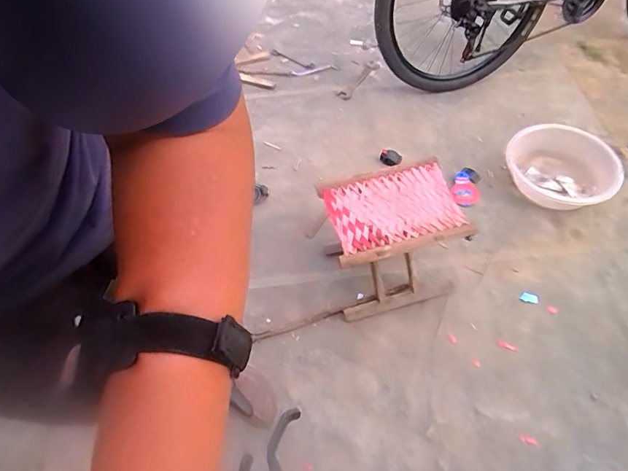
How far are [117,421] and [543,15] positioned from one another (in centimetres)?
176.1

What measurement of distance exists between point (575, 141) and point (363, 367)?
3.167 feet

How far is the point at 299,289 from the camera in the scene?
4.000ft

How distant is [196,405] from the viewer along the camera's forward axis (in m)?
0.23

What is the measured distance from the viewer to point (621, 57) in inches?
62.86

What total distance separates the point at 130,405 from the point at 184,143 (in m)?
0.14

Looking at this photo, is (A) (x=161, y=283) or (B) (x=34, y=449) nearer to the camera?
(A) (x=161, y=283)

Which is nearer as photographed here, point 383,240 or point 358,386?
point 383,240

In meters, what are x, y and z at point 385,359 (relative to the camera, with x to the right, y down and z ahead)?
(0.185, 0.314, 1.069)

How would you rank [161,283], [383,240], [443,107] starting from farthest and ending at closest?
[443,107] > [383,240] > [161,283]

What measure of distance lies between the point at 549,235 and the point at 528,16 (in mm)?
818

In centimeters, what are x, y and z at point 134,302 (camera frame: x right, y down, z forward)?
(-9.6, 3.6, 23.9)

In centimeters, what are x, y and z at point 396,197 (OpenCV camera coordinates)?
(19.9, -8.8, 100.2)

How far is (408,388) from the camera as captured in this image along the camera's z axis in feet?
3.36

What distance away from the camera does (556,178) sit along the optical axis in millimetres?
1294

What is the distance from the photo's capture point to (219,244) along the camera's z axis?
25.0 cm

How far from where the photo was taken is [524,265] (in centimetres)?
117.3

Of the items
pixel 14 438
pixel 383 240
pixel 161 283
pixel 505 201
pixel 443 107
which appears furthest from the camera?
pixel 443 107

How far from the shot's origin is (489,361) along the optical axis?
3.401 ft

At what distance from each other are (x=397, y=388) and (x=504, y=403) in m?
0.25

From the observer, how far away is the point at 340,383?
104.8 centimetres

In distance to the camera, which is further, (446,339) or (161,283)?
(446,339)

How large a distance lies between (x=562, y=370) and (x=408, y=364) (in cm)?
37.4
